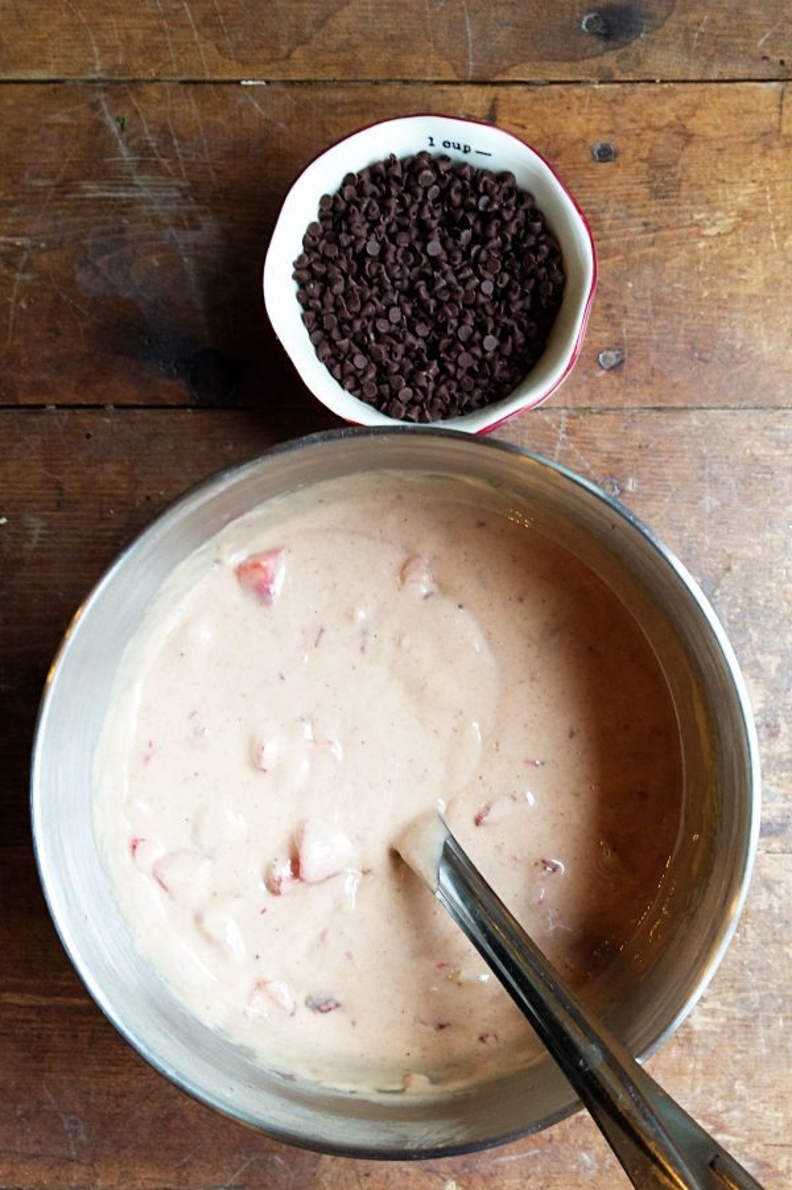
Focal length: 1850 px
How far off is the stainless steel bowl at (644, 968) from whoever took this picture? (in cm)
58.7 cm.
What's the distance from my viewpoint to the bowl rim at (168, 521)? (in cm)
55.0 cm.
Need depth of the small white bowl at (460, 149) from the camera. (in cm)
61.2 cm.
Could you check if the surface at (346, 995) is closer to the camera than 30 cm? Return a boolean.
False
